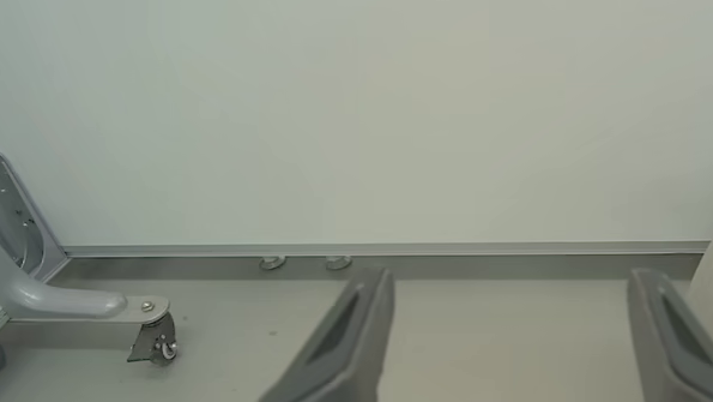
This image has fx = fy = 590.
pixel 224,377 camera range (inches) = 30.2
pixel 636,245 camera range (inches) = 27.3
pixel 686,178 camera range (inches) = 24.7
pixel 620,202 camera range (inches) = 26.4
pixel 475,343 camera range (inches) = 28.0
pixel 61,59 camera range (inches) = 30.3
